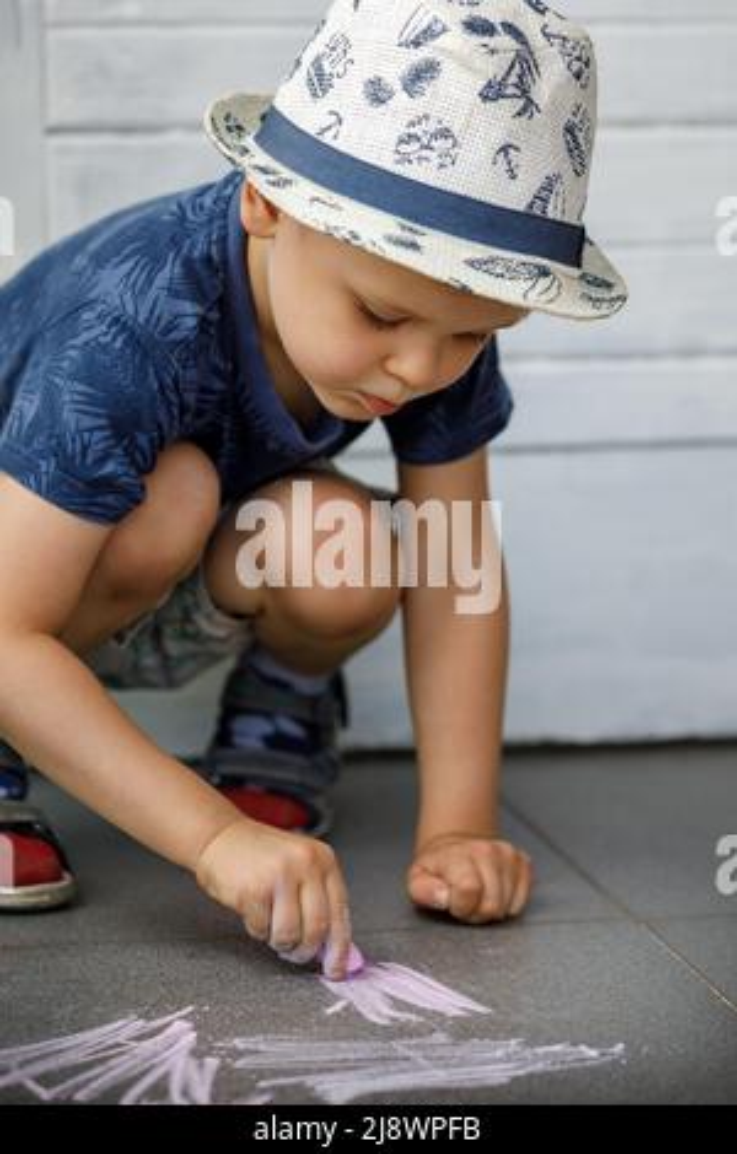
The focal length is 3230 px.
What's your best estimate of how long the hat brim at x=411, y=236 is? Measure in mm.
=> 215 mm
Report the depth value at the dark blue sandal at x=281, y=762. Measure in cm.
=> 187.8 cm
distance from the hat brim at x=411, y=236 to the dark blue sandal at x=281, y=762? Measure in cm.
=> 44.9 cm
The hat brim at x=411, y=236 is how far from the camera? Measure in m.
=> 1.524 m
